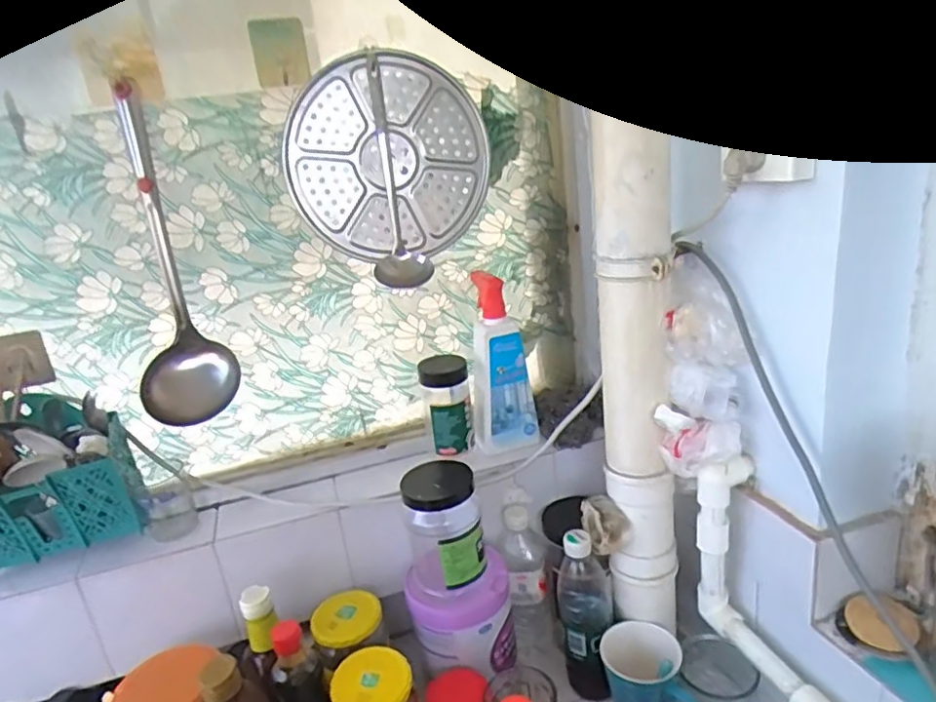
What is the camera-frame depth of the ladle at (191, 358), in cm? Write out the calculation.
Edges: (133, 84), (163, 425)
Actual size parallel to the image plane: about 37.3 cm
Size in the image = sqrt((163 - 133)^2 + (425 - 84)^2) = 342 px
Focal length: about 610 px
Distance from the camera = focal length * actual size / size in the image = 610 * 37.3 / 342 = 66.5 cm
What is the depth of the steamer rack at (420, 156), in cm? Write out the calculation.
Edges: (378, 48), (378, 261)
Actual size parallel to the image plane: about 26.2 cm
Size in the image = 261 - 48 = 213 px
Distance from the camera = focal length * actual size / size in the image = 610 * 26.2 / 213 = 75.0 cm
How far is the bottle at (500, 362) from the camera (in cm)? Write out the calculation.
Edges: (483, 271), (509, 450)
Actual size parallel to the image plane: about 24.4 cm
Size in the image = sqrt((509 - 483)^2 + (450 - 271)^2) = 181 px
Distance from the camera = focal length * actual size / size in the image = 610 * 24.4 / 181 = 82.2 cm
